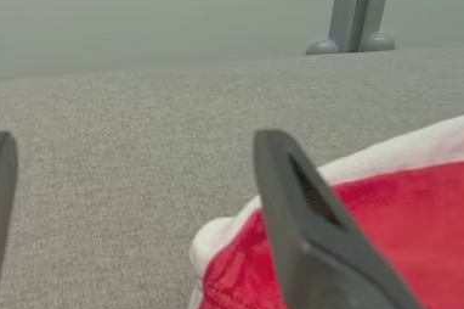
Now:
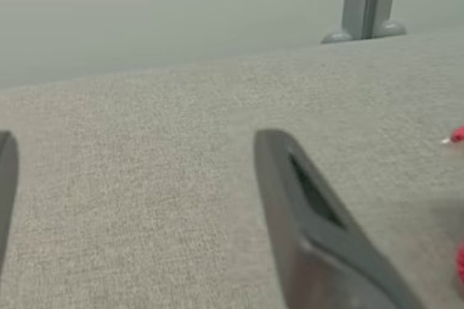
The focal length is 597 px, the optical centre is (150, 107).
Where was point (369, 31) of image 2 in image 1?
[357, 42]
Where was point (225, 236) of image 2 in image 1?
[193, 283]
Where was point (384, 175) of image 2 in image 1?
hidden
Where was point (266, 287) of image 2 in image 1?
out of view
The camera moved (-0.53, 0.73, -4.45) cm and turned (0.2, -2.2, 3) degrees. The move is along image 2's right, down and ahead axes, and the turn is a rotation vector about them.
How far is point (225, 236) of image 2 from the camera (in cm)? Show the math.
In image 1: (193, 283)
Lens distortion: small
Without the rotation = (193, 283) rotated by (-0.2, 2.2, -3) degrees = (225, 283)
Parallax in y = 283 − 236 = 47 px
Pixels from centre = 283 − 107 = 176 px
Depth = (focal length × move down − pixels from centre × move ahead) ÷ parallax = (597 × 0.73 − 176 × (-4.45)) ÷ 47 = (435.81 − (-783.2)) ÷ 47 = 1219.01 ÷ 47 = 25.9 cm
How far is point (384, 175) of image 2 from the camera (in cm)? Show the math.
In image 1: hidden, so can't triangulate
Depth by eye ≈ 28.5 cm
